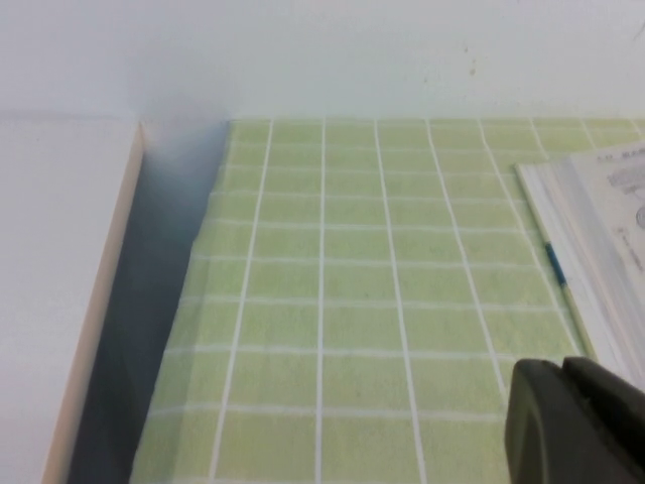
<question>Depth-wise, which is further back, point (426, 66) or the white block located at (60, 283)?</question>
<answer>point (426, 66)</answer>
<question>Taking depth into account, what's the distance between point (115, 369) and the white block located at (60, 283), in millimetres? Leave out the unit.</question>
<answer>414</answer>
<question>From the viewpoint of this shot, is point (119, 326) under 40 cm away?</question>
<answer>Nope.</answer>
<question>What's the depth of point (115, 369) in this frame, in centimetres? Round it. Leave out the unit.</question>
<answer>78</answer>
